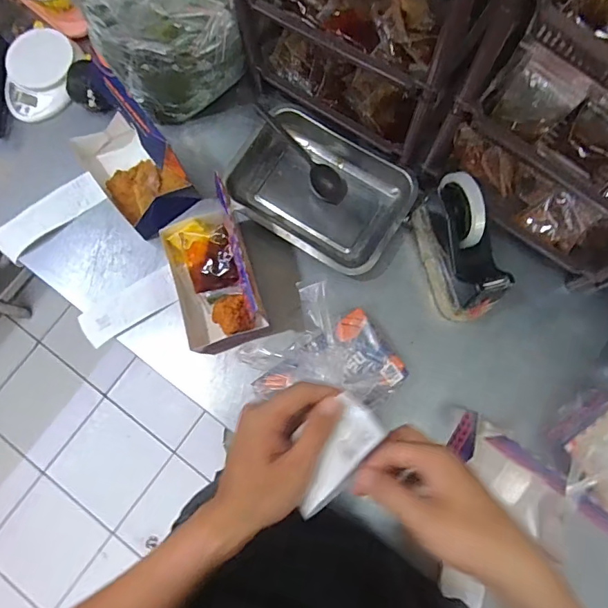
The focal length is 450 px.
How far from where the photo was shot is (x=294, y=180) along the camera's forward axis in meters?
0.68

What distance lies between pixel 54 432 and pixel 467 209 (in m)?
1.46

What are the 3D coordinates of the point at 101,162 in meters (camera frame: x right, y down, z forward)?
(-0.317, -0.223, 0.701)

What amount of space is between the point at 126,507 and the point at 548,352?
1.39 metres

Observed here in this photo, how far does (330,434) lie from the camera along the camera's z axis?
37.5 cm

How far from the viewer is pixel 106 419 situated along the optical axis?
4.918 feet

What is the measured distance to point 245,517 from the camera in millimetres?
356

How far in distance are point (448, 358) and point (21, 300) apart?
1425 millimetres

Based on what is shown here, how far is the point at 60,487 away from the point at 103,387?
338 millimetres

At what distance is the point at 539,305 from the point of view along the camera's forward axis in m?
0.65

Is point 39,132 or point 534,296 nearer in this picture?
point 534,296

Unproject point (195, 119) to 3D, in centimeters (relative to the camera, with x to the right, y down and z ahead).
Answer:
(-17.9, -30.3, 73.3)

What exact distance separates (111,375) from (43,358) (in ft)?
0.80

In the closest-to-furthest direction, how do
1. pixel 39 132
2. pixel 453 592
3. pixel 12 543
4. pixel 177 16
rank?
pixel 453 592 < pixel 177 16 < pixel 39 132 < pixel 12 543

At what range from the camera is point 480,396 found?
0.62 meters

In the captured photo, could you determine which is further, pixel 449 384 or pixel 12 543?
pixel 12 543

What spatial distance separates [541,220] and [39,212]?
74.3 cm

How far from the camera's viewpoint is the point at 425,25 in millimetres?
511

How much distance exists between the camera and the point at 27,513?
1437 mm

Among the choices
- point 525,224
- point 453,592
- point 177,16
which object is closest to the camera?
point 453,592

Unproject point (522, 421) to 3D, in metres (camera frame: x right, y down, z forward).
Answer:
(0.301, 0.161, 0.614)

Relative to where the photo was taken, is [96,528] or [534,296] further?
[96,528]

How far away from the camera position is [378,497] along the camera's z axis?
0.36 meters
